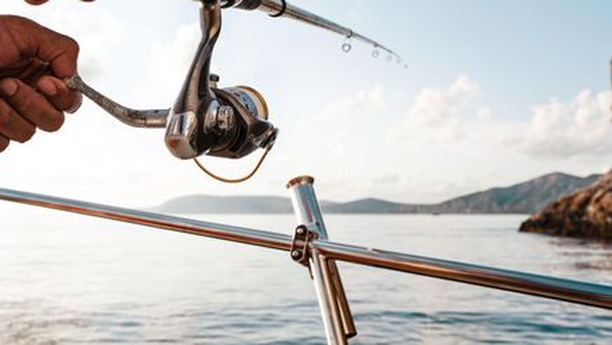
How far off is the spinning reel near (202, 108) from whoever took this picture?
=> 68.7 centimeters
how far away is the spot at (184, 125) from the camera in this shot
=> 67.0 centimeters
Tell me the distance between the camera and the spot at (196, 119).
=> 67.7 centimeters
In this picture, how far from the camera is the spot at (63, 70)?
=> 71.2 centimeters
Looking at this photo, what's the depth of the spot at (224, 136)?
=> 70.4 centimeters
